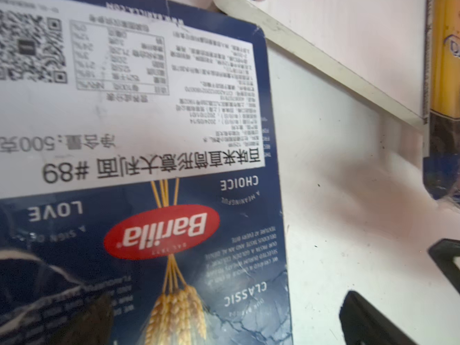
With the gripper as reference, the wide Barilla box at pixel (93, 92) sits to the left.
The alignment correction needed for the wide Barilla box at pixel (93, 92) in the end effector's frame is 0.050 metres to the left and 0.074 metres up.
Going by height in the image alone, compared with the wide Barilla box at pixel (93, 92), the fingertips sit lower.
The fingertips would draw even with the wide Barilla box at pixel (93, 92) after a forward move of 0.031 metres.
